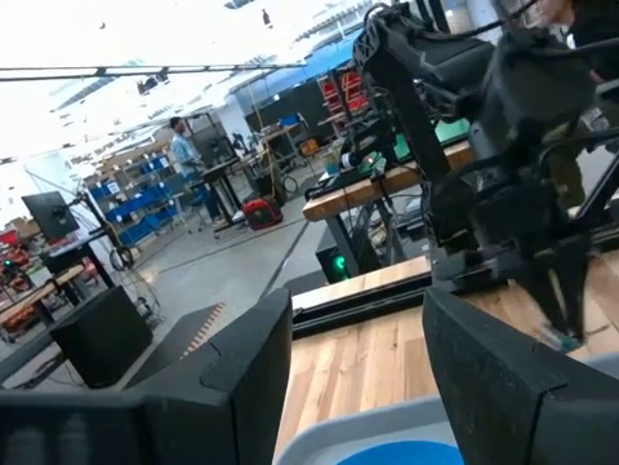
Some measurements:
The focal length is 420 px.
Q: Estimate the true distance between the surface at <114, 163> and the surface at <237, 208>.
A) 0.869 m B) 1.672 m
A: B
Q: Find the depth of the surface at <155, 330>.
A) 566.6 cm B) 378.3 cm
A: B
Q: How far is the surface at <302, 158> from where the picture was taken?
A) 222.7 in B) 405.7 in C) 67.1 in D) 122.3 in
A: A
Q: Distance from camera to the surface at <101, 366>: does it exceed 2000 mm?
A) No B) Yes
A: B
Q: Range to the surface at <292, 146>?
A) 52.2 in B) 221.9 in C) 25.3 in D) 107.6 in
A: B
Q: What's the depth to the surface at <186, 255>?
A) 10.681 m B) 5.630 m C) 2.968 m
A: B
